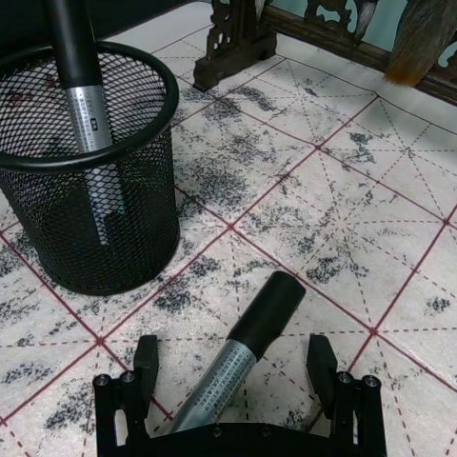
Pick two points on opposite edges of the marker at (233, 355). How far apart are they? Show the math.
Physical size ≈ 1.6 cm
Edge pixels: (222, 347), (250, 368)
Apparent size = √((250 − 222)² + (368 − 347)²) = 35 px
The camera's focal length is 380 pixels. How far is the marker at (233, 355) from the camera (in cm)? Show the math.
Distance from the camera = focal length × physical size ÷ apparent size = 380 × 1.6 ÷ 35 = 17.4 cm
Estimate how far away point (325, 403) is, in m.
0.140
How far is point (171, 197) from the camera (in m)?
0.195
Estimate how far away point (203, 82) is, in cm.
31.7
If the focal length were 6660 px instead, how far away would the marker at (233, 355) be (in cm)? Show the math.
Distance from the camera = focal length × physical size ÷ apparent size = 6660 × 1.6 ÷ 35 = 304.5 cm
